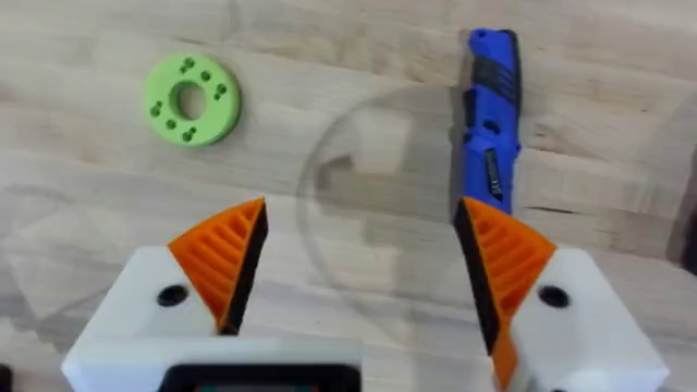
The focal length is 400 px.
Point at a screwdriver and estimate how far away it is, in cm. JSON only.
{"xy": [490, 120], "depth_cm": 36.5}
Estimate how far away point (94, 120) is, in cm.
40.8
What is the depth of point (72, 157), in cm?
41.4
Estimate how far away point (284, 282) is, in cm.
43.1
